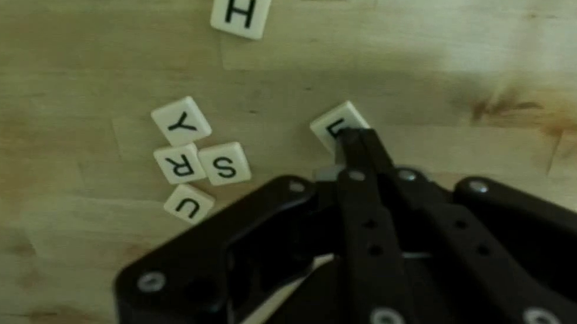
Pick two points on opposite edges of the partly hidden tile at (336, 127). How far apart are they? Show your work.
True span ≈ 2.0 cm
Edges: (319, 140), (358, 111)
Span in pixels = √((358 - 319)² + (140 - 111)²) = 49 px
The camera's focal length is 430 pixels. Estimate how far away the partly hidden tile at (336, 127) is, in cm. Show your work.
Depth = focal length · true span / span in pixels = 430 · 2.0 / 49 = 17.6 cm
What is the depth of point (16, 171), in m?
0.205
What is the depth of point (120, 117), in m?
0.183
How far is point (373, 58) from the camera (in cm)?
15.8
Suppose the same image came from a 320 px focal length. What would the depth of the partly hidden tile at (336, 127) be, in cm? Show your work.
Depth = focal length · true span / span in pixels = 320 · 2.0 / 49 = 13.1 cm
